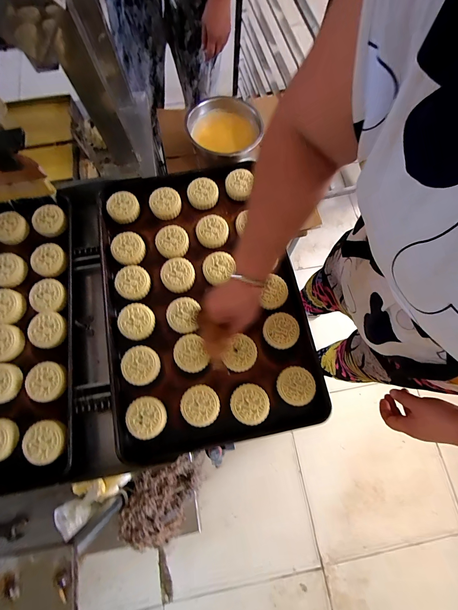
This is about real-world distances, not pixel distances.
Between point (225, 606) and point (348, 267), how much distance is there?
4.195 feet

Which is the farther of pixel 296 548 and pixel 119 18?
pixel 296 548

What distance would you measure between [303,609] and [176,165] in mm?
1646

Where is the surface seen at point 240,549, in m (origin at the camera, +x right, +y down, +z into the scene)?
(0.046, 0.944, 1.019)

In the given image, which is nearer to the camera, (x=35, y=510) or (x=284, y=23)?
(x=35, y=510)

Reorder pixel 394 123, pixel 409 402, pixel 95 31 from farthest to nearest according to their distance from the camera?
pixel 95 31
pixel 409 402
pixel 394 123

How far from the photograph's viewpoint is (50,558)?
11.16 inches

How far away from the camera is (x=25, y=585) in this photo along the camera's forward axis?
279 mm

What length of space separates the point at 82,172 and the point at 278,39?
2.966 ft

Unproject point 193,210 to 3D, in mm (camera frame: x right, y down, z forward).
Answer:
(-85, -226, 630)

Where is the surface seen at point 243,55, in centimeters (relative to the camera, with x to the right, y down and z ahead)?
(7.3, -126.4, 133.7)

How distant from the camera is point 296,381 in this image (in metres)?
0.501

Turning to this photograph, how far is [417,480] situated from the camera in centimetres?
111.5

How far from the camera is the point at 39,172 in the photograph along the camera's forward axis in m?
0.527

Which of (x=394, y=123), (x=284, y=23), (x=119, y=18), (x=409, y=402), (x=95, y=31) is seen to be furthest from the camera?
(x=284, y=23)

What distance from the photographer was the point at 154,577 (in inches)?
40.60

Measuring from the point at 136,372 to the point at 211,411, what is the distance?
16.1cm

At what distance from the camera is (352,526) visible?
1066 mm

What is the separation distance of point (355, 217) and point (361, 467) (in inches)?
46.79

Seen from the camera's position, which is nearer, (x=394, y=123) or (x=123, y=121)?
(x=394, y=123)

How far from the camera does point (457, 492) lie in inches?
43.33

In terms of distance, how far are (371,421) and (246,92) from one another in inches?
70.84

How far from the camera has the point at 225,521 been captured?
1.051m
